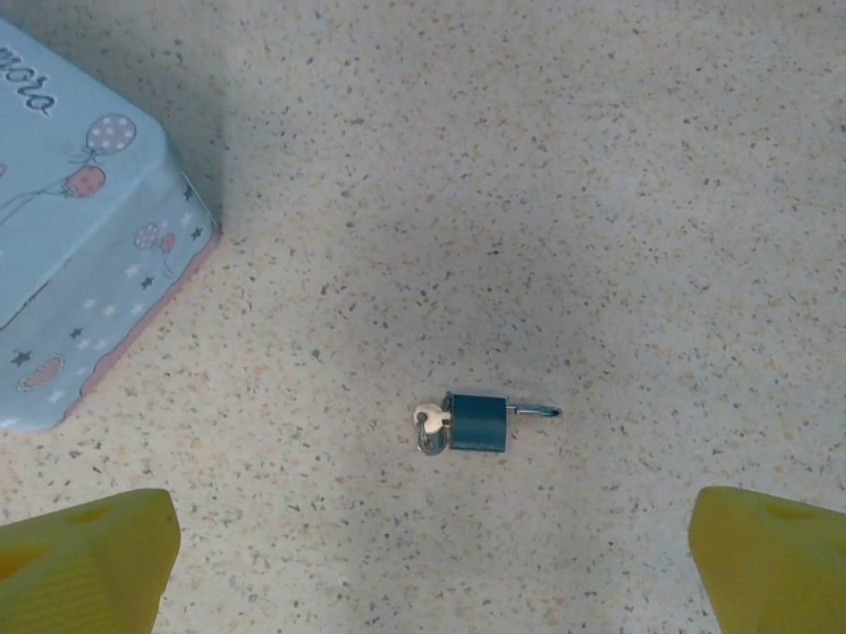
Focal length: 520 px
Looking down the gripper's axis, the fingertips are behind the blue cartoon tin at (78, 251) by 9.4 cm.
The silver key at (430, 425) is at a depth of 23.7 cm.
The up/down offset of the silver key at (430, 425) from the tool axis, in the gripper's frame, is 7.5 cm down.
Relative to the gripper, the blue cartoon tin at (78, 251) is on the left.
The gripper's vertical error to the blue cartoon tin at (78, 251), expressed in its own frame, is 1.8 cm up.
